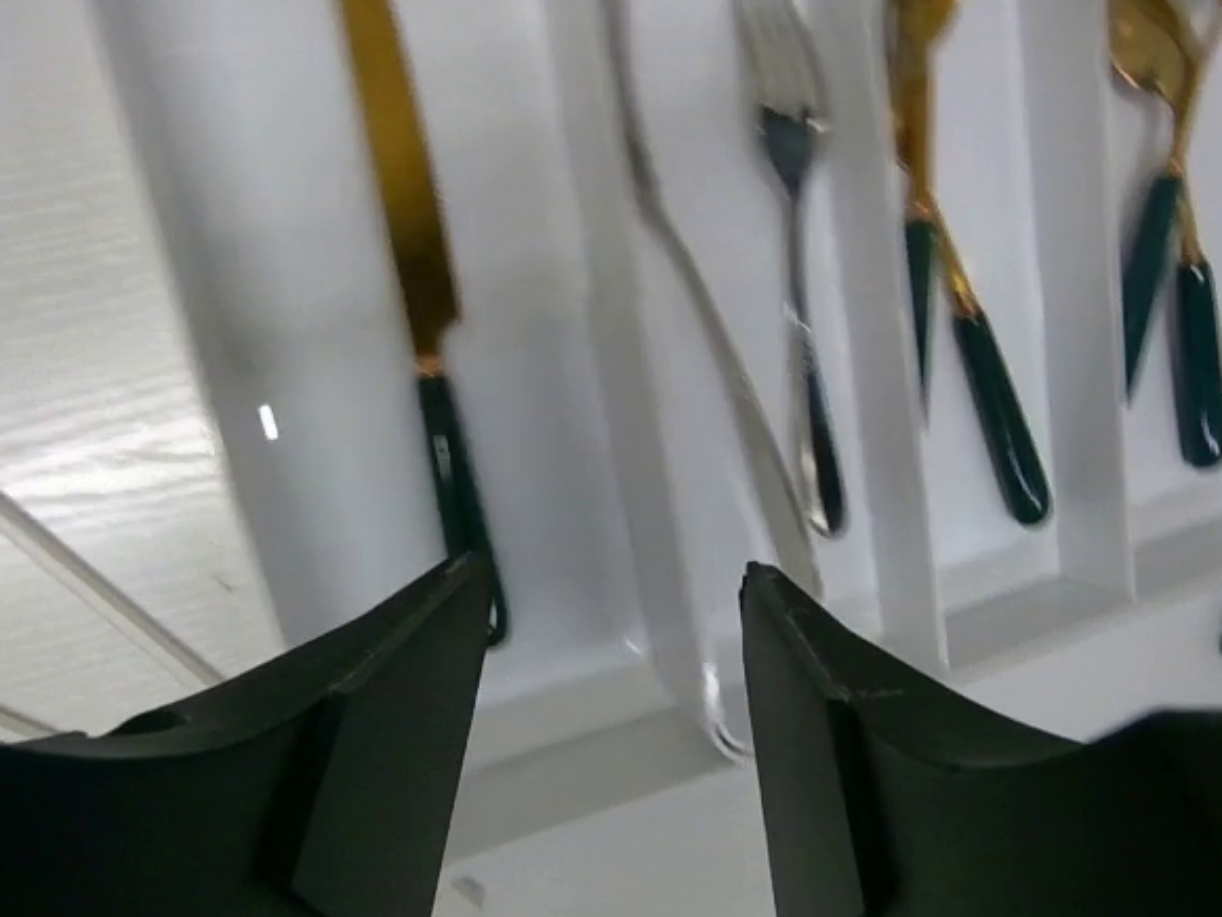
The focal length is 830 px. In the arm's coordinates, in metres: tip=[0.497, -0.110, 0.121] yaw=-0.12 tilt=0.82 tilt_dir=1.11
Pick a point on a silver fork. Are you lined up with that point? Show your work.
Silver fork: pixel (785, 78)
Spot straight below the gripper: (511, 502)
Offset right in the image ≈ 0.080 m
Offset up in the image ≈ 0.124 m
Image right, in the arm's axes = (cos(yaw), sin(yaw)) = (cos(-0.12), sin(-0.12)) = (0.993, -0.120)
Image up, in the arm's axes = (-sin(yaw), cos(yaw)) = (0.120, 0.993)
Move = offset right × image right + offset up × image up = 0.080 × (0.993, -0.120) + 0.124 × (0.120, 0.993) = (0.094, 0.114) m
Target = tip + move = (0.497, -0.110) + (0.094, 0.114) = (0.591, 0.004) m
Distance to move = √(0.094² + 0.114²) = 0.148 m
Lined up (within 0.02 m)? 0.148 ≥ 0.02, so no
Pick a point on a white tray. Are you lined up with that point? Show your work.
White tray: pixel (627, 531)
Spot straight below the gripper: (511, 502)
Offset right in the image ≈ 0.036 m
Offset up in the image ≈ -0.011 m
Image right, in the arm's axes = (cos(yaw), sin(yaw)) = (cos(-0.12), sin(-0.12)) = (0.993, -0.120)
Image up, in the arm's axes = (-sin(yaw), cos(yaw)) = (0.120, 0.993)
Move = offset right × image right + offset up × image up = 0.036 × (0.993, -0.120) + (-0.011) × (0.120, 0.993) = (0.034, -0.015) m
Target = tip + move = (0.497, -0.110) + (0.034, -0.015) = (0.531, -0.125) m
Distance to move = √(0.034² + (-0.015)²) = 0.037 m
Lined up (within 0.02 m)? 0.037 ≥ 0.02, so no
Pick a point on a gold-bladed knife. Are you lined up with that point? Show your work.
Gold-bladed knife: pixel (383, 89)
Spot straight below the gripper: (511, 502)
Offset right in the image ≈ -0.033 m
Offset up in the image ≈ 0.110 m
Image right, in the arm's axes = (cos(yaw), sin(yaw)) = (cos(-0.12), sin(-0.12)) = (0.993, -0.120)
Image up, in the arm's axes = (-sin(yaw), cos(yaw)) = (0.120, 0.993)
Move = offset right × image right + offset up × image up = -0.033 × (0.993, -0.120) + 0.110 × (0.120, 0.993) = (-0.020, 0.113) m
Target = tip + move = (0.497, -0.110) + (-0.020, 0.113) = (0.477, 0.003) m
Distance to move = √((-0.020)² + 0.113²) = 0.115 m
Lined up (within 0.02 m)? 0.115 ≥ 0.02, so no
